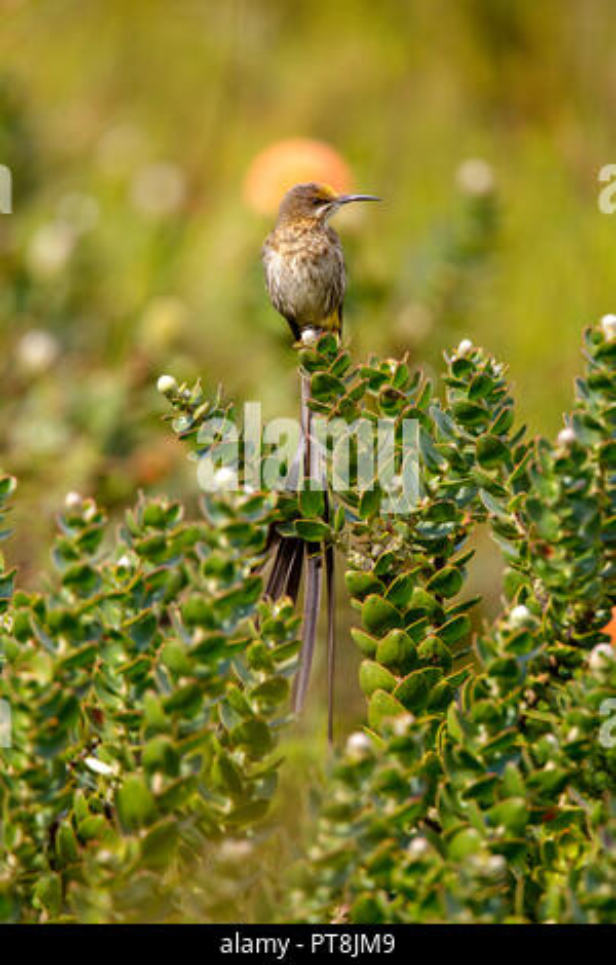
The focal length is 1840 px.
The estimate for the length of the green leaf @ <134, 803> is 3.4 cm.
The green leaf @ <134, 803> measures 2.4 cm across.
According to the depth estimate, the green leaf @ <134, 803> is 112.9 cm from the camera.
